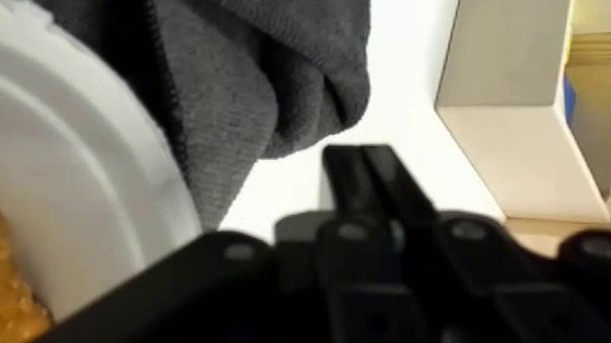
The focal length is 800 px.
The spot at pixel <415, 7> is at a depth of 41.4 cm.
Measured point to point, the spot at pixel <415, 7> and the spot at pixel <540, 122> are 8.5 cm apart.
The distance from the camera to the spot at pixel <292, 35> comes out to 25.4 cm.
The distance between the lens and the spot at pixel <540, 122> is 41.9 cm.
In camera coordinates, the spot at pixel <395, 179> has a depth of 15.3 cm.
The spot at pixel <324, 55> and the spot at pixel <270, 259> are 15.7 cm apart.
